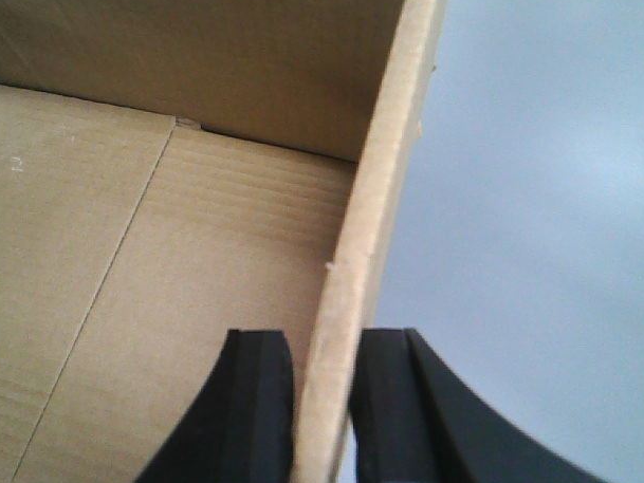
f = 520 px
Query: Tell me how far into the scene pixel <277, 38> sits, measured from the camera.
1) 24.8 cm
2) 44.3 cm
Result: 1
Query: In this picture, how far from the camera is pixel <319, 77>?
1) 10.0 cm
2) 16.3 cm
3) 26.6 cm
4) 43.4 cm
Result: 3
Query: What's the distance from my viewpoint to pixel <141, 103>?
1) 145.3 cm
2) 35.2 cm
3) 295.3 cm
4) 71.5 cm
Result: 2
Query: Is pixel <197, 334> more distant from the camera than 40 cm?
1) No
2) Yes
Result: 1
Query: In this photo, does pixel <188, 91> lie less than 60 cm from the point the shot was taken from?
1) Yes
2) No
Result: 1
